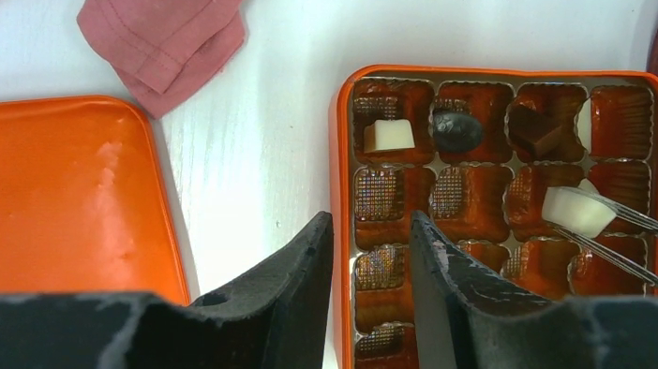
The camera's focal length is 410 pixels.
* **the orange box near (495,75) left or right of hand:** right
* **the orange box near (495,75) depth along approach from the fingertips (centimeters):** 8
* **the orange lid near (56,196) side relative to gripper (left/right):** left
* **finger-to-pink cloth near (169,18) gap (centimeters):** 14
